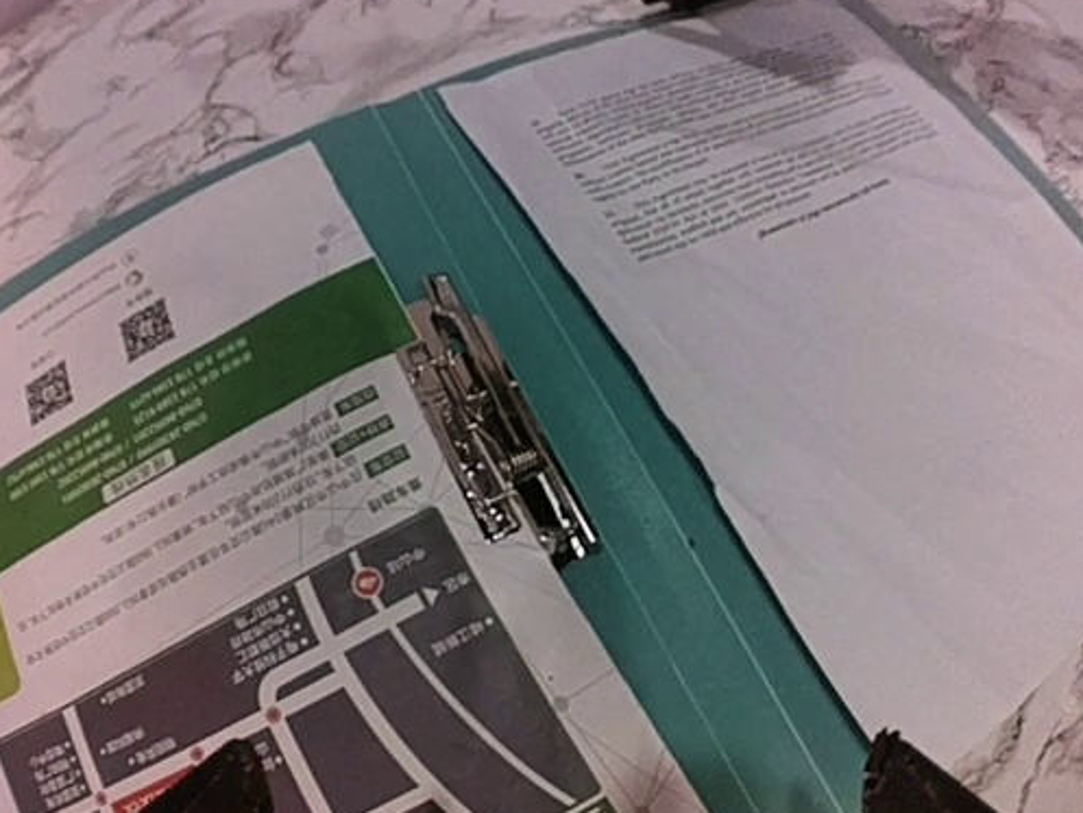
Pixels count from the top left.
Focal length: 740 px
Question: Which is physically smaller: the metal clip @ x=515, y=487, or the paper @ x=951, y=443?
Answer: the metal clip

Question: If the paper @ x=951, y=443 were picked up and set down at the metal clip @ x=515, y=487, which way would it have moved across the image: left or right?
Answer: left

